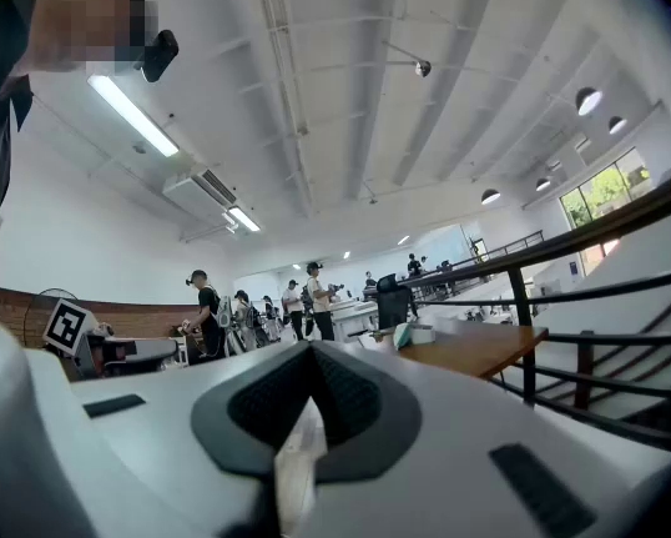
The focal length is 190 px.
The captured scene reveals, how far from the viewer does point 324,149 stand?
3.000 m

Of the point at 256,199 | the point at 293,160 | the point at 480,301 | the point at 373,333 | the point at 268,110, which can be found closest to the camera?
the point at 480,301

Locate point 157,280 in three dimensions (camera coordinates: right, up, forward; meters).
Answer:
(-3.046, -0.291, 2.413)

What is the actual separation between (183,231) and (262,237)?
2.110 meters

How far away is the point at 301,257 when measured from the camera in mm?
5000

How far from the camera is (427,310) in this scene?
202.24 inches

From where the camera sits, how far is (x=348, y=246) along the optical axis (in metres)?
5.076

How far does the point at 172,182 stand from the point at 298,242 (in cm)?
347.8

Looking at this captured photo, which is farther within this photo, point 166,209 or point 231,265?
point 231,265

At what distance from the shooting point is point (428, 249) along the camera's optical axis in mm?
5989

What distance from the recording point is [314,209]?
484.7 centimetres

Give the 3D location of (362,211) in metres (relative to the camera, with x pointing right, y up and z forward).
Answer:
(0.784, 1.614, 5.147)

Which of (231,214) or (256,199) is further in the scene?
(256,199)

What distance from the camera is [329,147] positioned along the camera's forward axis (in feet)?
9.890

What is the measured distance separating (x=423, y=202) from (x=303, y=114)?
440.5 cm

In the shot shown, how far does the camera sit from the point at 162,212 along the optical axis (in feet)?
8.433

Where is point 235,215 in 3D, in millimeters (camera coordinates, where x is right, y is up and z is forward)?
(-1807, 950, 2973)

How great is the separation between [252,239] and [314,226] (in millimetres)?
1827

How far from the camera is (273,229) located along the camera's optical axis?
4966 millimetres

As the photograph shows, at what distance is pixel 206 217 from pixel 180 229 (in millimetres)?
1157

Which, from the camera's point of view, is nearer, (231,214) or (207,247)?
(231,214)

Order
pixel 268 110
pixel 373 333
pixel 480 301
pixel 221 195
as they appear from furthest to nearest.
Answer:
pixel 221 195
pixel 268 110
pixel 373 333
pixel 480 301

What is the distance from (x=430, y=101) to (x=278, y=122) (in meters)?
2.768
